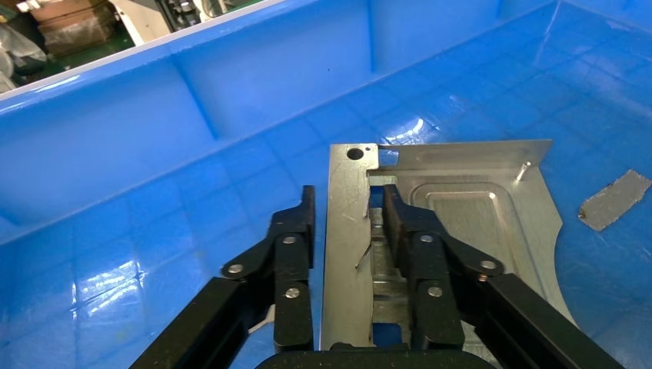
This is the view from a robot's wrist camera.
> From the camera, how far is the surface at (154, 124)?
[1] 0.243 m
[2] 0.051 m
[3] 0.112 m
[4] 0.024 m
1
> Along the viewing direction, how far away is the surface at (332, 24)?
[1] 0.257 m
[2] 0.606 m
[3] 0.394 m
1
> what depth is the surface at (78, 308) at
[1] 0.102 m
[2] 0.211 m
2
